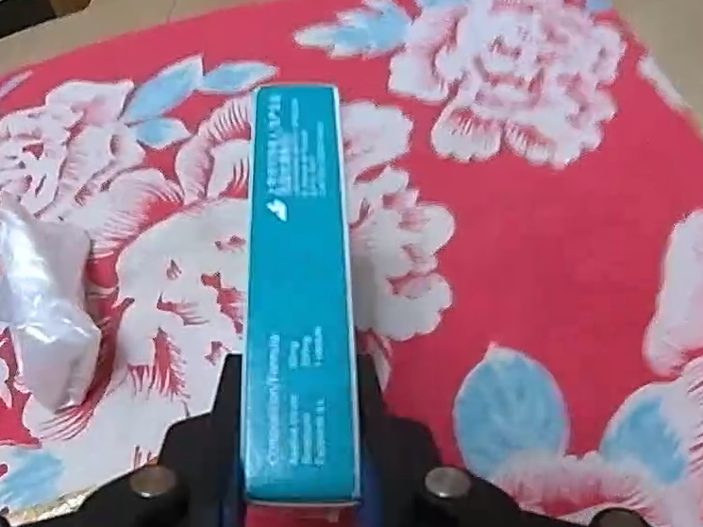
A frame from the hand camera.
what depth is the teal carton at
approx. 87 millimeters

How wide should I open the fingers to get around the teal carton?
approx. 18 millimeters

